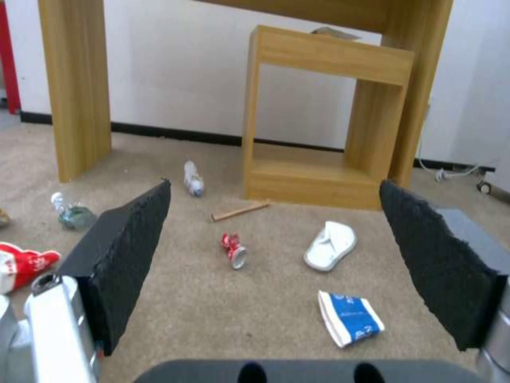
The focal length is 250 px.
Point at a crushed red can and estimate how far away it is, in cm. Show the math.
Location: (236, 251)
Edge pixels: (227, 234), (242, 265)
Apparent size = sqrt((242 - 227)^2 + (265 - 234)^2) = 34 px
Physical size ≈ 9.4 cm
Depth = focal length * physical size / apparent size = 250 * 9.4 / 34 = 69.1 cm
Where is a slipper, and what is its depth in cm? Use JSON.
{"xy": [335, 241], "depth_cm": 77.5}
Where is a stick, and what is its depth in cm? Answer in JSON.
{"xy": [217, 217], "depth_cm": 84.0}
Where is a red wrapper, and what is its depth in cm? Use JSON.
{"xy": [20, 265], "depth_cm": 50.9}
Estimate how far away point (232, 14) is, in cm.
140.2
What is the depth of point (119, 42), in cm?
138.1
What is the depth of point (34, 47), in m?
1.324
